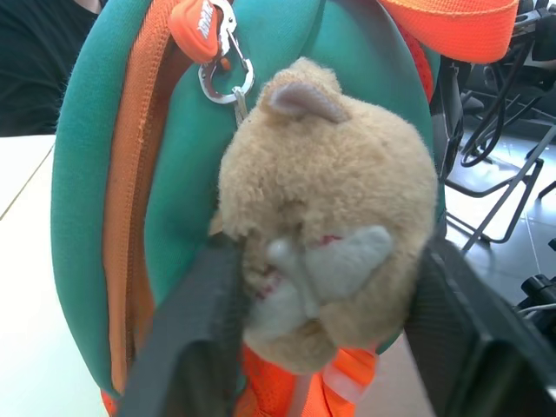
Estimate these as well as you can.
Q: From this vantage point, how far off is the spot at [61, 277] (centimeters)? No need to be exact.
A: Around 10 cm
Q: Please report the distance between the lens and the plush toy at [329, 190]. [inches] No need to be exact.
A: Around 3 in
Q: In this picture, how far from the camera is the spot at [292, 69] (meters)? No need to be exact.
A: Around 0.09 m
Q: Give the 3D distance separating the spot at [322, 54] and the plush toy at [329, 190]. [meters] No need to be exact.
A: Around 0.05 m
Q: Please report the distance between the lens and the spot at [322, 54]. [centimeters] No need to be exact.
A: Around 11 cm
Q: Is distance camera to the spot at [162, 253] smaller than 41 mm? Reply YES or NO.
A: NO
